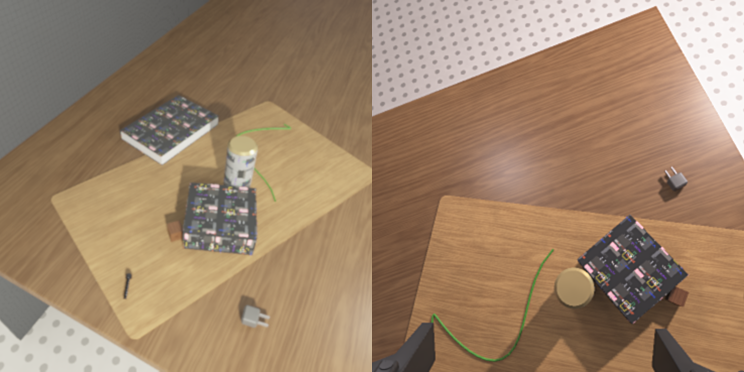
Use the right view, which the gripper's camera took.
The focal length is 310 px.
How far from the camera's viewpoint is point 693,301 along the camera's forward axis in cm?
50.4

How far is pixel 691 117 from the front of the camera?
613 millimetres

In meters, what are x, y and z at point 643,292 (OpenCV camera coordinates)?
(0.128, 0.160, 0.464)

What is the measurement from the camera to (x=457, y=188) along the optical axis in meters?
0.618

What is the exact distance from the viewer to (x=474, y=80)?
2.290 ft

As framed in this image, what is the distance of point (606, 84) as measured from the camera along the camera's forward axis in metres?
0.657

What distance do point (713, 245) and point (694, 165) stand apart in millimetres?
145

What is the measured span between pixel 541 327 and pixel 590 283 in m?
0.173

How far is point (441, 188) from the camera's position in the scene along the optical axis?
0.621m

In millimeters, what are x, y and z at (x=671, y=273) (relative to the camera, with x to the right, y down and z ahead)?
(170, 133, 469)

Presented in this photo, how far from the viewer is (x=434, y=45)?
60.92 inches

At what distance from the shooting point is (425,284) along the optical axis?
557mm

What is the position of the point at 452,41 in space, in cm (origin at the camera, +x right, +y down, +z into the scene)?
(-51.3, -69.7, 154.1)

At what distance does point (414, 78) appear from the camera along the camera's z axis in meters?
1.496
